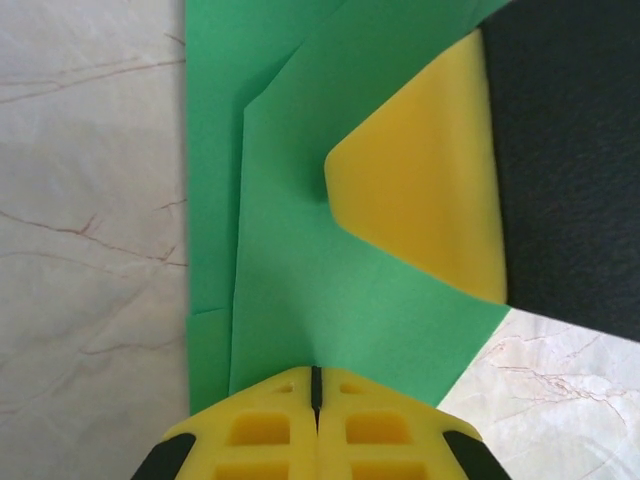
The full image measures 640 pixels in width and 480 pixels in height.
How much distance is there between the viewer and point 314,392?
0.247ft

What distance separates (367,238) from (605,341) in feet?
0.515

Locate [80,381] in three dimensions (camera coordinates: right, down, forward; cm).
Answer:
(-4.3, 2.6, 7.1)

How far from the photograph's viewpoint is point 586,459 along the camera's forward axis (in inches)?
6.77

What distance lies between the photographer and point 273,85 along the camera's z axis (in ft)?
0.265

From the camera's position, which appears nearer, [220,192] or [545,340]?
[220,192]

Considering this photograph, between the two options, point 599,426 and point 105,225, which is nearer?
point 105,225

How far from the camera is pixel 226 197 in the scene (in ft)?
0.259

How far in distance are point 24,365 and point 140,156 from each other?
0.041 meters

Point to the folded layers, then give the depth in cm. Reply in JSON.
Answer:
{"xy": [301, 251], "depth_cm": 8.8}

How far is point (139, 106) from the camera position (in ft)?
0.231

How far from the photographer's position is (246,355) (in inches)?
3.34

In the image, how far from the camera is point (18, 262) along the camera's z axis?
65 millimetres

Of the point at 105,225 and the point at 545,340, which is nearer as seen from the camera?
the point at 105,225

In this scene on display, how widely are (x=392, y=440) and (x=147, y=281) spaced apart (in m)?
0.054

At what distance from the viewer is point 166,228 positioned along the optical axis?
0.247 feet

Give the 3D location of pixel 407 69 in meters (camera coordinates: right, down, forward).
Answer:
(0.023, -0.042, 0.096)

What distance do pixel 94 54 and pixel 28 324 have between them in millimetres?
47
